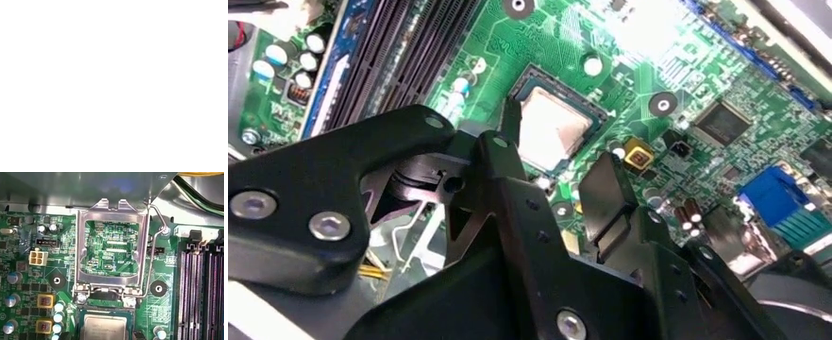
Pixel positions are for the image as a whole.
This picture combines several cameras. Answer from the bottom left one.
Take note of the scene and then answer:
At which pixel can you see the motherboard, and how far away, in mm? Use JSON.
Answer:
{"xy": [10, 280], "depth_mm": 167}

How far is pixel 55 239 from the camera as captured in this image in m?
0.18

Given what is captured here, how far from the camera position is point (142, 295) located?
0.18m

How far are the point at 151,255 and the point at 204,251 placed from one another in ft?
0.12

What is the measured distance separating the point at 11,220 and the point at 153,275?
115 mm

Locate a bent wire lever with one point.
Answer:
(151, 260)

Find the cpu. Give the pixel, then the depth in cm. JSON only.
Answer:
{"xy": [104, 338], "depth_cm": 17.3}

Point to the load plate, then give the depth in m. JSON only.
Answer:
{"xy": [113, 250], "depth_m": 0.181}

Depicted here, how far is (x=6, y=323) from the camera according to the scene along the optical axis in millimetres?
167

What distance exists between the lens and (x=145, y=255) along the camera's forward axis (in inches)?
6.43

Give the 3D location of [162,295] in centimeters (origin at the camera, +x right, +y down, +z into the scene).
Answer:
(3.7, 2.9, 18.2)

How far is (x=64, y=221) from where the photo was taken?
180mm

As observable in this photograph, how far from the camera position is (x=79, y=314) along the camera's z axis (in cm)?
17.3

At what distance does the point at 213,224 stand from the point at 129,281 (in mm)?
80

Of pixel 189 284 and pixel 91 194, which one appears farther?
pixel 189 284

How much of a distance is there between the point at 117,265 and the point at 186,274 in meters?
0.05

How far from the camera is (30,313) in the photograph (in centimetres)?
17.5

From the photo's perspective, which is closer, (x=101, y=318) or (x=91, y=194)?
(x=91, y=194)

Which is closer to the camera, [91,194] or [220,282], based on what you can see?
[91,194]

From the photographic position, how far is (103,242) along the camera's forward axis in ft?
0.59

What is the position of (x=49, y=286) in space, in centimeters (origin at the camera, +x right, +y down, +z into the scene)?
(-4.7, 2.2, 17.7)
